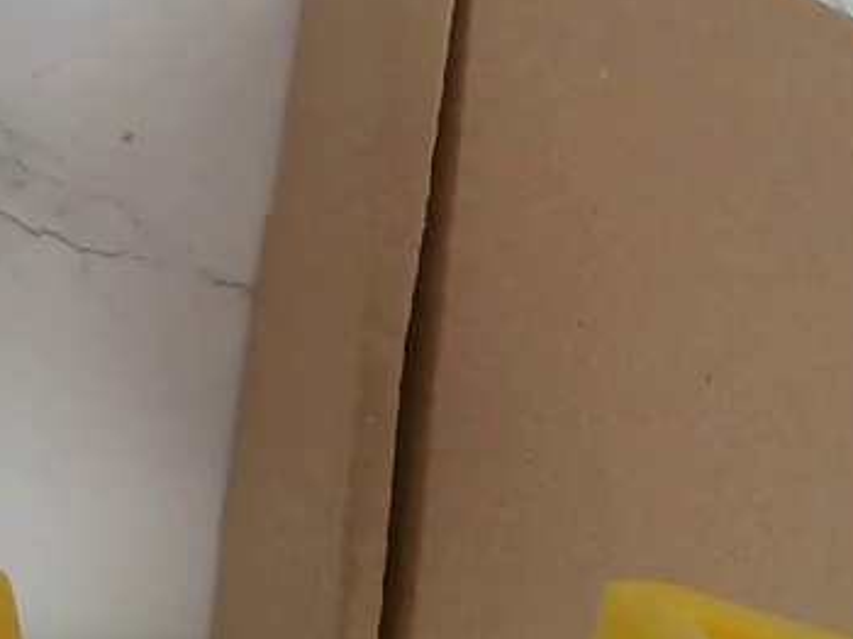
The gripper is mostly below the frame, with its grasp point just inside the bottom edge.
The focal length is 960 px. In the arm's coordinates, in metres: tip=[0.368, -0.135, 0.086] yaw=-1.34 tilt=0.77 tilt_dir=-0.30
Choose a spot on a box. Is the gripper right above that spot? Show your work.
Box: at (664, 276)
Going straight down, the gripper lands at: (117, 549)
Gap right in the image: about 0.072 m
Gap up in the image: about 0.045 m
Image right, in the arm's axes = (cos(yaw), sin(yaw)) = (cos(-1.34), sin(-1.34)) = (0.229, -0.973)
Image up, in the arm's axes = (-sin(yaw), cos(yaw)) = (0.973, 0.229)
Move = gap right * image right + gap up * image up = 0.072 * (0.229, -0.973) + 0.045 * (0.973, 0.229) = (0.060, -0.060) m
New position = tip + move = (0.368, -0.135) + (0.060, -0.060) = (0.428, -0.195) m
Distance to move = sqrt(0.060^2 + (-0.060)^2) = 0.085 m
Lined up (within 0.02 m)? 0.085 >= 0.02, so no
